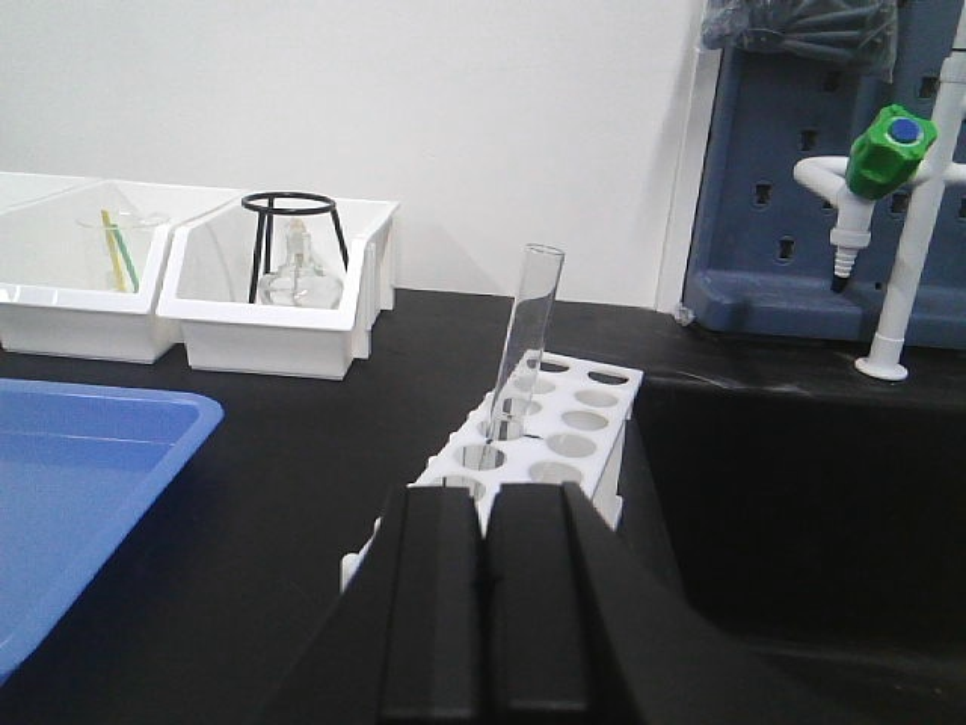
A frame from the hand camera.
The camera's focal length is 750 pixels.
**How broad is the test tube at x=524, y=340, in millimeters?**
Close to 17mm.

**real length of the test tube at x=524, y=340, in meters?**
Roughly 0.09m.

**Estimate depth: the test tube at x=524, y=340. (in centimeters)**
33cm.

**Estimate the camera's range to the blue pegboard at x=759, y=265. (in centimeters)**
It's roughly 80cm from the lens.

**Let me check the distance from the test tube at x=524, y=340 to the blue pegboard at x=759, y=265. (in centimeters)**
Approximately 55cm.

